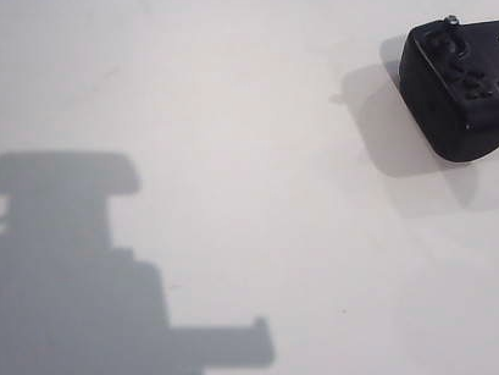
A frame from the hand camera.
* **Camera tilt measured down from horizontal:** 52°
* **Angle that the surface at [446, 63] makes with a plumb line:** 83°
